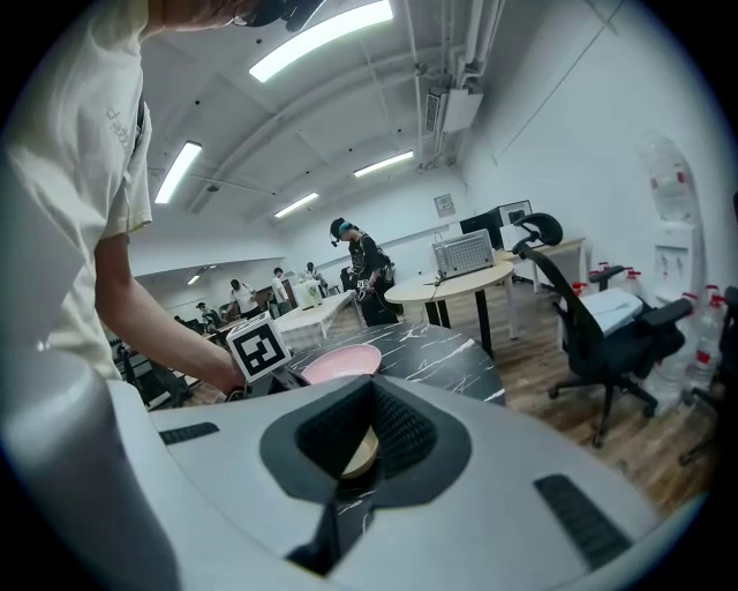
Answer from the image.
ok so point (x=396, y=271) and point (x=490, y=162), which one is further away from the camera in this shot point (x=396, y=271)
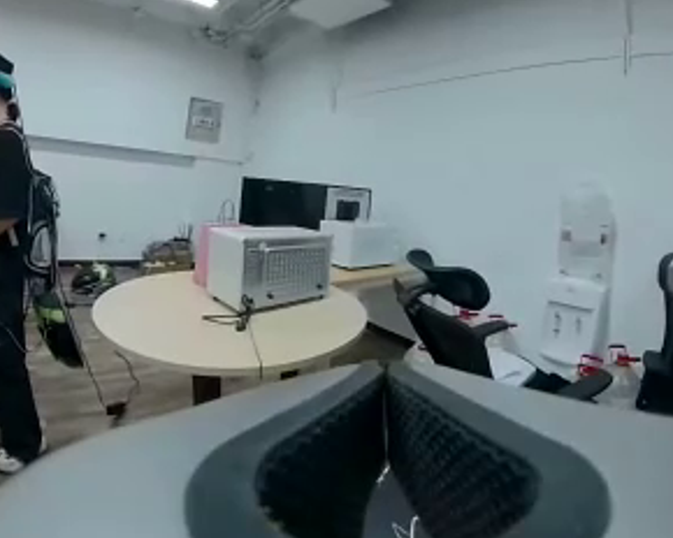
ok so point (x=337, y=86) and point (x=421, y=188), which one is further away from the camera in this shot point (x=337, y=86)
